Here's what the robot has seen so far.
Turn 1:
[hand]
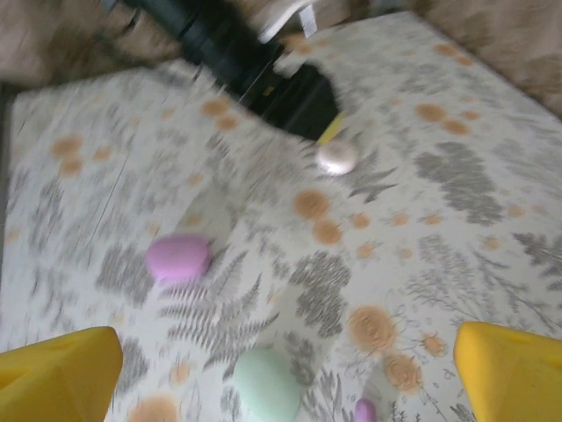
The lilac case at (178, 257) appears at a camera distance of 321 mm.
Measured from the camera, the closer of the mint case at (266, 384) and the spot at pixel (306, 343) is the mint case at (266, 384).
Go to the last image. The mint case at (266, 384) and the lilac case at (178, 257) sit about 137 mm from each other.
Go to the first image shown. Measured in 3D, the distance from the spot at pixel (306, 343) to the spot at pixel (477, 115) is 398 mm.
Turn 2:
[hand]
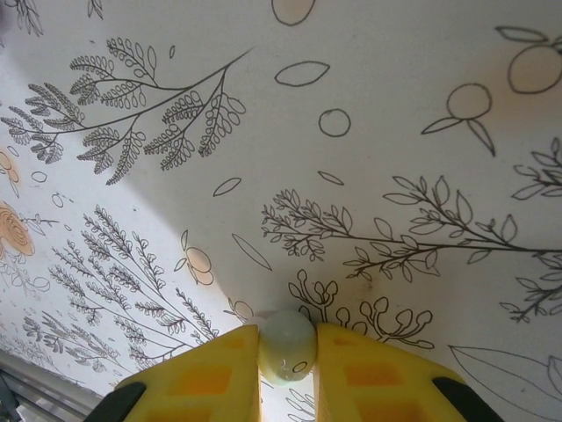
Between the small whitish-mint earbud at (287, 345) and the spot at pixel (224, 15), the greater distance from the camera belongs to the small whitish-mint earbud at (287, 345).
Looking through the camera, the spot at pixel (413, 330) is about 77 mm away.
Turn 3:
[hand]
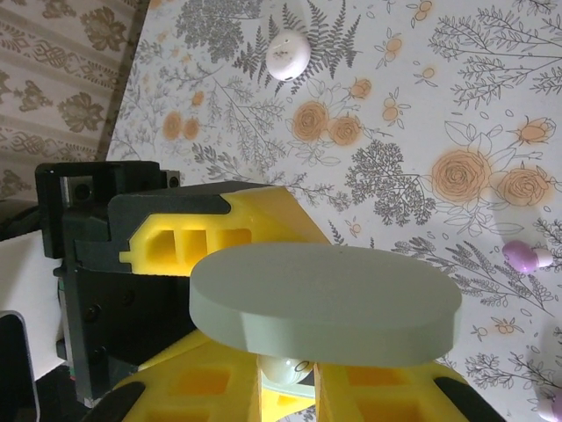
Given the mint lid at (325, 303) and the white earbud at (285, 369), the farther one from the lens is the white earbud.
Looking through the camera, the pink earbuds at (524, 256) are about 220 mm away.
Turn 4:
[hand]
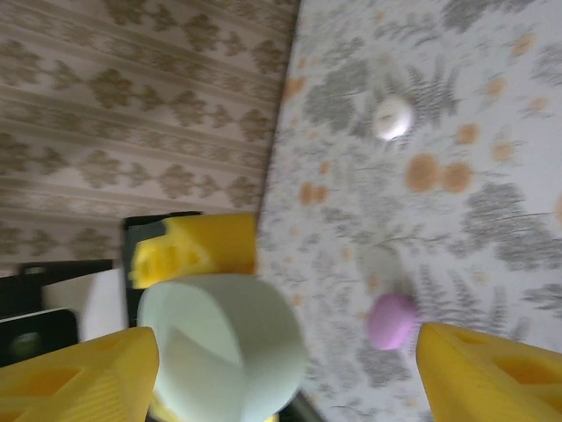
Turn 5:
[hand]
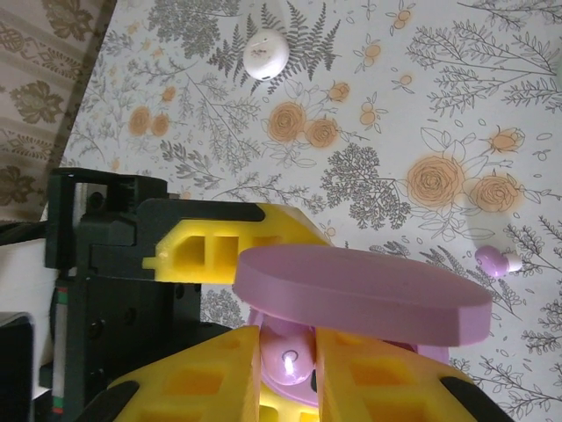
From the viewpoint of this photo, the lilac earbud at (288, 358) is 88 mm away.
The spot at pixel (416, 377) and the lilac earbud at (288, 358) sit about 35 mm from each other.
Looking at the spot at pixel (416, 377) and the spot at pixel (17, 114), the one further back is the spot at pixel (17, 114).
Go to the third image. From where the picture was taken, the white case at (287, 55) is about 336 mm away.
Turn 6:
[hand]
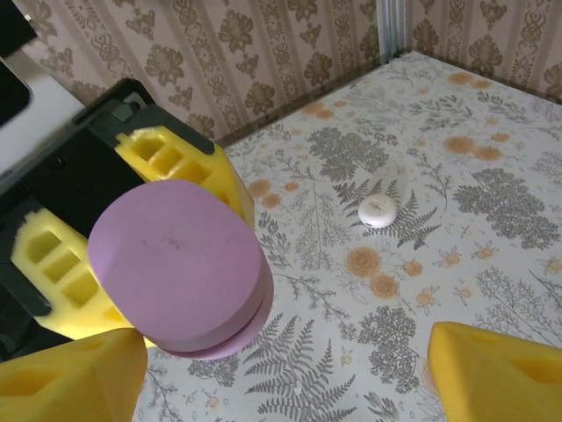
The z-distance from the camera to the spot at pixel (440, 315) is 346 mm.
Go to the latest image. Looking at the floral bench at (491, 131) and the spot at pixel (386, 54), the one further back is the spot at pixel (386, 54).
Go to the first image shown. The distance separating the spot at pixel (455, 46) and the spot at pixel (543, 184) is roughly 317 mm.
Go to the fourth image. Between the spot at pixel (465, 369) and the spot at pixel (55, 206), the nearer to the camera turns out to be the spot at pixel (465, 369).
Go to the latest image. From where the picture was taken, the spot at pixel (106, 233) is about 102 mm away.
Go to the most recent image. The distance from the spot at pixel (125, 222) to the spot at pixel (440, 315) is 336 mm.
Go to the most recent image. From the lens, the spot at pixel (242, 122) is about 726 mm away.
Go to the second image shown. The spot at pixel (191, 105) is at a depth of 80 mm.
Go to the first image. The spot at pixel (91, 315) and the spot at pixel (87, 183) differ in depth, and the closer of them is the spot at pixel (91, 315).
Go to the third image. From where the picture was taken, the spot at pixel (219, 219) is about 102 mm away.
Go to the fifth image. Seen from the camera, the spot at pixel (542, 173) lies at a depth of 230 mm.
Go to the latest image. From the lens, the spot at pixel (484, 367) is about 70 mm away.
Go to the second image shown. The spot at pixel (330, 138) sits 68 mm from the camera.
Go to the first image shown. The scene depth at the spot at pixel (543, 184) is 403 mm.
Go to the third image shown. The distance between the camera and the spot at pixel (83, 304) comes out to 117 mm.
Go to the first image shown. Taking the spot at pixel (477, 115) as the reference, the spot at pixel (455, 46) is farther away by 113 mm.
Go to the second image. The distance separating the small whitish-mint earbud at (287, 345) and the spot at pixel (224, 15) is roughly 77 mm.
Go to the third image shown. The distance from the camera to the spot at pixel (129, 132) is 520 mm.
